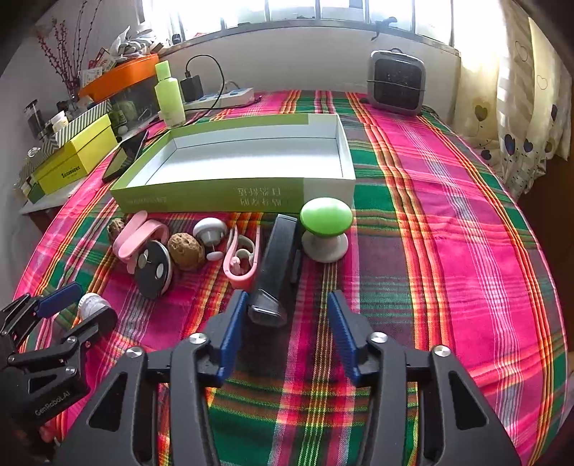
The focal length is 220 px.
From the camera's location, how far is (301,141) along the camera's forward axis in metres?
0.260

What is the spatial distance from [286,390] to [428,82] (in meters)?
0.780

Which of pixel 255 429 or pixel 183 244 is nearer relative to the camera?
pixel 255 429

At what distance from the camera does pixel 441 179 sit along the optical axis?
202mm

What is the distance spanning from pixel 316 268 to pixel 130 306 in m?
0.145

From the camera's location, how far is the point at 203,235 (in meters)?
0.150

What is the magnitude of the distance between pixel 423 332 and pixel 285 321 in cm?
8.7

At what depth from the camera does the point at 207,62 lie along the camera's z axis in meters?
0.486

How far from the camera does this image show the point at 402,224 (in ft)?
0.539

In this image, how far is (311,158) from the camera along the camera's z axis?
23.1 cm

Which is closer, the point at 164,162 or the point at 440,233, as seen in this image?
the point at 440,233

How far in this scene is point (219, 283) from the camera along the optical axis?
14.5 cm

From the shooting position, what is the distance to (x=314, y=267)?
14.7 centimetres

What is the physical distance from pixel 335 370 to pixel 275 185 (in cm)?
12.9

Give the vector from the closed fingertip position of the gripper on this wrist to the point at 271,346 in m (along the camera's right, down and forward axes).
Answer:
(-0.009, 0.023, -0.014)

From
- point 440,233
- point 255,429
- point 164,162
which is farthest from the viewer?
point 164,162

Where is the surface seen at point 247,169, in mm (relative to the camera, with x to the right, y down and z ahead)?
(-40, -77, 229)

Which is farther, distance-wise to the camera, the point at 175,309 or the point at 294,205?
the point at 294,205

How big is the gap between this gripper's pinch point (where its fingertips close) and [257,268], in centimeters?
2.7

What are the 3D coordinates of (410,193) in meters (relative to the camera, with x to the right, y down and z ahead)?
(0.123, -0.047, 0.189)

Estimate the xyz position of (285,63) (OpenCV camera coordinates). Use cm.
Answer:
(0.2, -50.9, 48.4)

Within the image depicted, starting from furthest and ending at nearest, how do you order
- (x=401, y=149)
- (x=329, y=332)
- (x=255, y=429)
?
1. (x=401, y=149)
2. (x=329, y=332)
3. (x=255, y=429)

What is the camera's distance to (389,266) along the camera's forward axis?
142 millimetres

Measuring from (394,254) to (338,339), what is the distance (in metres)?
0.087

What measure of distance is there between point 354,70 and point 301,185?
574 mm

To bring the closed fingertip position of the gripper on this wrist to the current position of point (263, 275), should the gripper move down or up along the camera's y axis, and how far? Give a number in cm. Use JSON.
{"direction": "up", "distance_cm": 1.8}

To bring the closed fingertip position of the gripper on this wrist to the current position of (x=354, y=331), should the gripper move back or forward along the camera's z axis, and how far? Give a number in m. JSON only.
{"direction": "back", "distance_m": 0.049}
